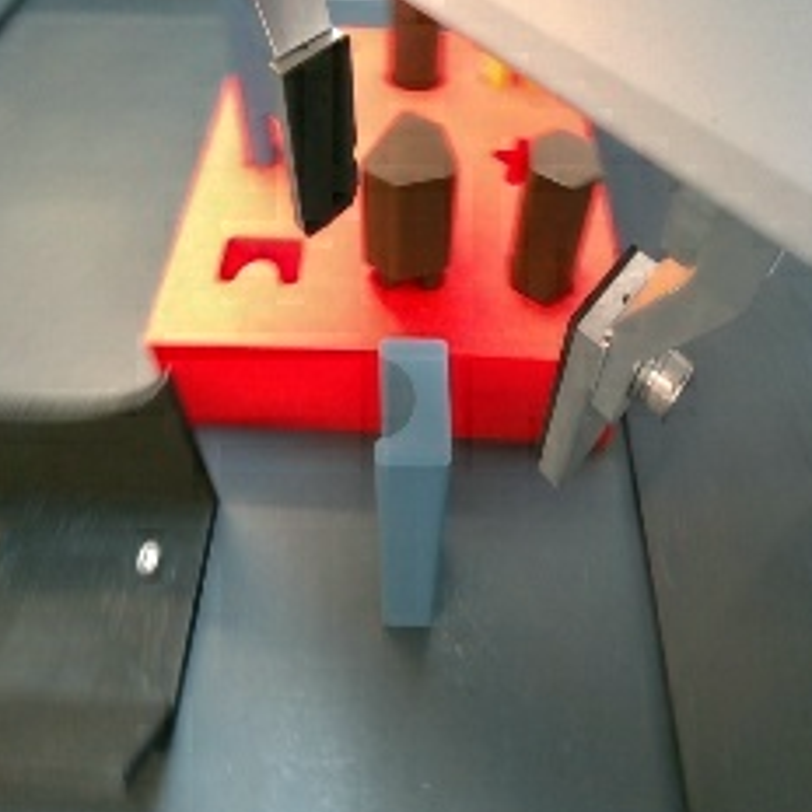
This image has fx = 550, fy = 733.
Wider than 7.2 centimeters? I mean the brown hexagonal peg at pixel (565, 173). No.
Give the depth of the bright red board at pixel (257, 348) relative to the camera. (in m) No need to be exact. 0.25 meters.
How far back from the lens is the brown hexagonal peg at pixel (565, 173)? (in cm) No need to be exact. 23 centimeters.
